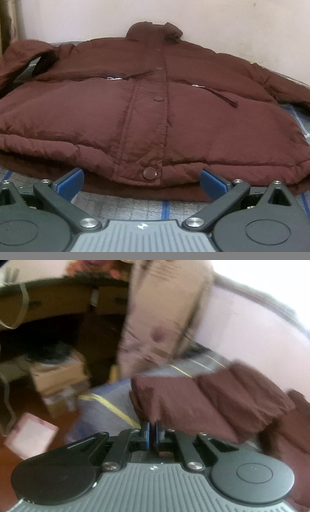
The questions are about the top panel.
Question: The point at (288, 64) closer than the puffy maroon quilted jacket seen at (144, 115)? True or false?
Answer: False.

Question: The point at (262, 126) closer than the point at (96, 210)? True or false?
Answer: False.

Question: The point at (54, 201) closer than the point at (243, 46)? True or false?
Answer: True.

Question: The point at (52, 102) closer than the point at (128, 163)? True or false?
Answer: False.

